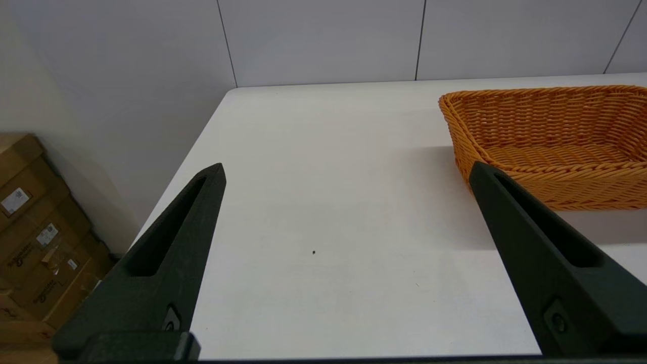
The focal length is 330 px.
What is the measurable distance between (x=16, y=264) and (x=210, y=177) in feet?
3.46

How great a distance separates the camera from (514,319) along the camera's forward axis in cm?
29.6

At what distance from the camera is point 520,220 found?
0.295 ft

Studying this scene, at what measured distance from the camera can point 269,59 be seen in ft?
2.25

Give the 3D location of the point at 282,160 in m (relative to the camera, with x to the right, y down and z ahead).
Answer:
(-0.070, -0.040, 0.502)

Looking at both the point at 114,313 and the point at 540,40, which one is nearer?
the point at 114,313

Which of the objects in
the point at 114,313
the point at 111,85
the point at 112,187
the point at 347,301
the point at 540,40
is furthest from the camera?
the point at 112,187

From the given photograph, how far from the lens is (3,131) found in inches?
33.04

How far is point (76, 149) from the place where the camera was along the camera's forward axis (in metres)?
0.86

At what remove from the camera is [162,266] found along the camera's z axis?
76 mm

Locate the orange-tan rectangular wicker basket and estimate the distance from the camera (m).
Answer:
[551, 136], 0.481 m

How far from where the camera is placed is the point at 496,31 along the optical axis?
647mm

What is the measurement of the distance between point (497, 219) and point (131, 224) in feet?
3.85

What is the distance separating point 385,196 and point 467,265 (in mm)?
133

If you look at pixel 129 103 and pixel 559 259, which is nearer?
pixel 559 259

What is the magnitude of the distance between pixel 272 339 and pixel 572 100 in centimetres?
50.3

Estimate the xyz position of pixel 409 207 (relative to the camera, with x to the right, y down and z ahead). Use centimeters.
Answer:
(10.3, 2.6, 41.5)

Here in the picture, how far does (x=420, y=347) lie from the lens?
0.28 metres
